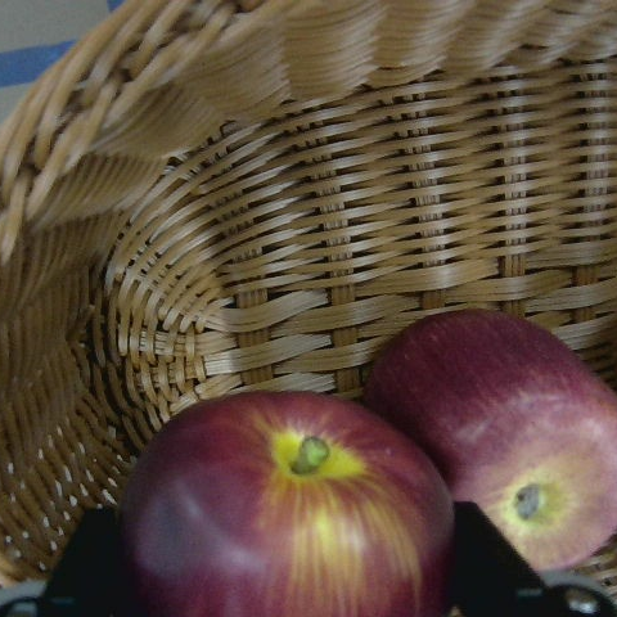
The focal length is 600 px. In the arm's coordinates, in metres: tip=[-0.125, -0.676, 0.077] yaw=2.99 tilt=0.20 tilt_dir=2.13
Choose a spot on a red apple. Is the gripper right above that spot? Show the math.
Red apple: pixel (513, 431)
Going straight down, the gripper lands at: (239, 414)
Gap right in the picture ≈ 0.067 m
Gap up in the picture ≈ 0.020 m (measured in the arm's xy plane; from this camera angle, the point appears below the landing spot)
Picture right, in the arm's axes = (cos(yaw), sin(yaw)) = (cos(2.99), sin(2.99)) = (-0.989, 0.151)
Picture up, in the arm's axes = (-sin(yaw), cos(yaw)) = (-0.151, -0.989)
Move = gap right × picture right + gap up × picture up = 0.067 × (-0.989, 0.151) + 0.020 × (-0.151, -0.989) = (-0.069, -0.010) m
Goal = tip + move = (-0.125, -0.676) + (-0.069, -0.010) = (-0.194, -0.686) m
Length of the move = √((-0.069)² + (-0.010)²) = 0.070 m
Lined up (within 0.02 m)? 0.070 ≥ 0.02, so no
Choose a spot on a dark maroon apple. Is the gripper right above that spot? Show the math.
Dark maroon apple: pixel (288, 527)
Going straight down, the gripper lands at: (239, 414)
Gap right in the picture ≈ -0.005 m (measured in the arm's xy plane; from this camera angle, the point appears right of the landing spot)
Gap up in the picture ≈ 0.027 m (measured in the arm's xy plane; from this camera angle, the point appears below the landing spot)
Picture right, in the arm's axes = (cos(yaw), sin(yaw)) = (cos(2.99), sin(2.99)) = (-0.989, 0.151)
Picture up, in the arm's axes = (-sin(yaw), cos(yaw)) = (-0.151, -0.989)
Move = gap right × picture right + gap up × picture up = -0.005 × (-0.989, 0.151) + 0.027 × (-0.151, -0.989) = (0.001, -0.027) m
Goal = tip + move = (-0.125, -0.676) + (0.001, -0.027) = (-0.124, -0.703) m
Length of the move = √(0.001² + (-0.027)²) = 0.027 m
Lined up (within 0.02 m)? 0.027 ≥ 0.02, so no
